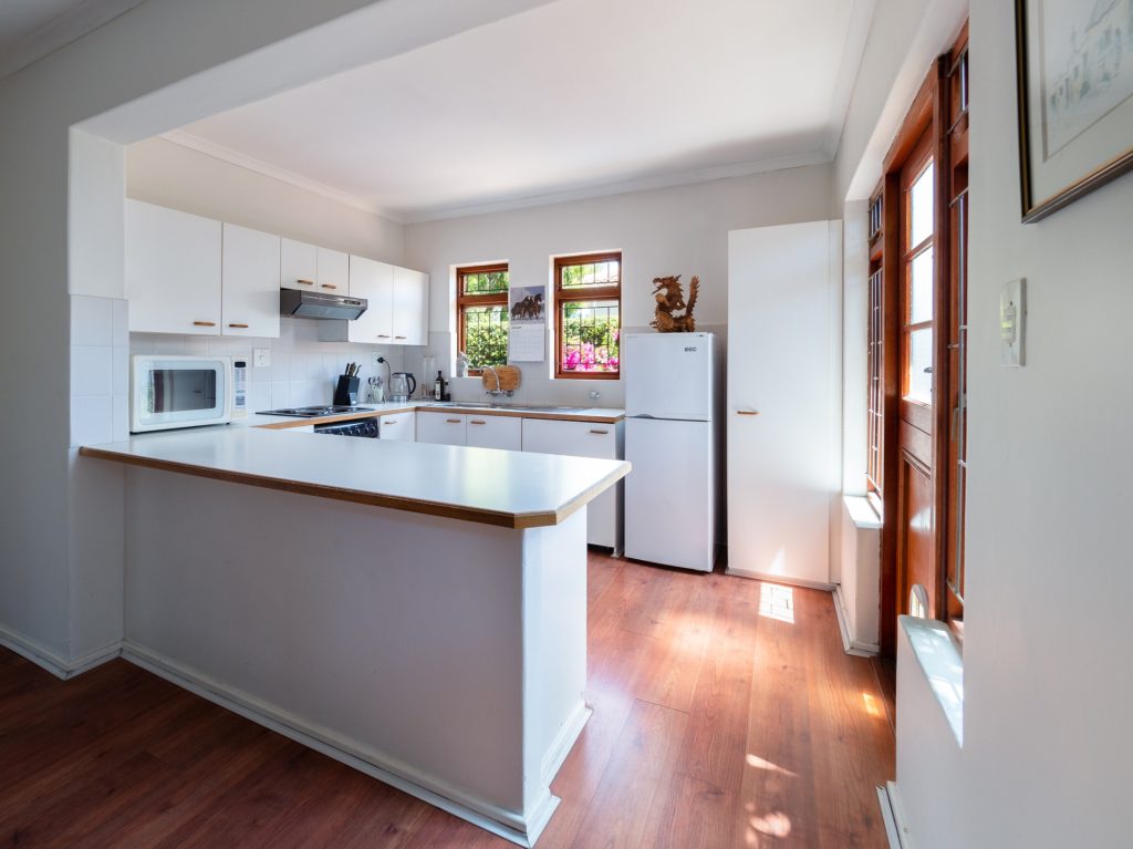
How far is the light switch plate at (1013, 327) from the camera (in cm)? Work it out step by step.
Edge pixels: (1012, 279), (1012, 366)
Actual size ≈ 12.1 cm
Apparent size = 366 - 279 = 87 px
Focal length ≈ 550 px
Distance from the camera = focal length × actual size / apparent size = 550 × 12.1 / 87 = 76.5 cm
